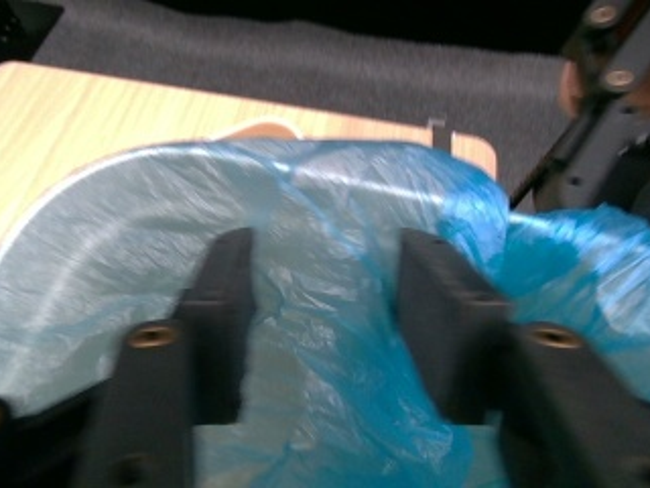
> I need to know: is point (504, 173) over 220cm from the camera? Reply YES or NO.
NO
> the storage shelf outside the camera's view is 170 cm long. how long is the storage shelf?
the storage shelf is 170 cm long.
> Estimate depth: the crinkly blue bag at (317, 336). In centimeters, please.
Maybe 13.8cm.
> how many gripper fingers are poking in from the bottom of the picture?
there are two gripper fingers.
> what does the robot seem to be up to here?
it looks like it's handling a plastic bag, maybe fitting it over a bin or taking it off.
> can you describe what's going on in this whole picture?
a dark two-fingered gripper is reaching over a thin, see-through blue plastic bag that looks draped over a rounded rim. behind it there's a light wood surface and a dark grey fabric-like area. more dark mechanical parts show at the right edge.
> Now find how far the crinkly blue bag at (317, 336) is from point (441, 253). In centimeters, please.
6.1cm
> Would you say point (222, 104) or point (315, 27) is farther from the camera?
Point (315, 27) is the more distant one.
